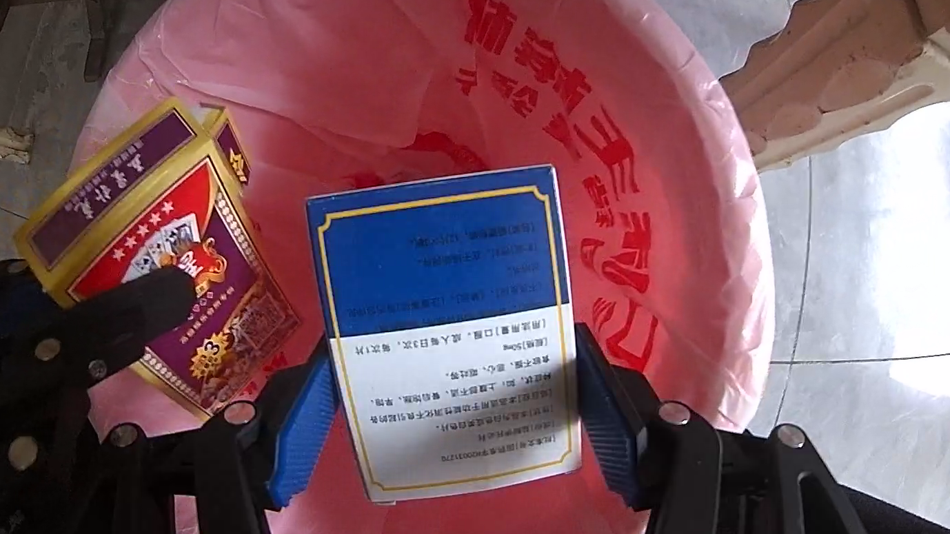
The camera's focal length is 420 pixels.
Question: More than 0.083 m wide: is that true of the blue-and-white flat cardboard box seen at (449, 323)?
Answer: No

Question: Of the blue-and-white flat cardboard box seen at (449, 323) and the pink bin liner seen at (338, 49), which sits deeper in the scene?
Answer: pink bin liner

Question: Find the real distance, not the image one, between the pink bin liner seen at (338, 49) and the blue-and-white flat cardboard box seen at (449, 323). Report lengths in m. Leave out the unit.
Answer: 0.143

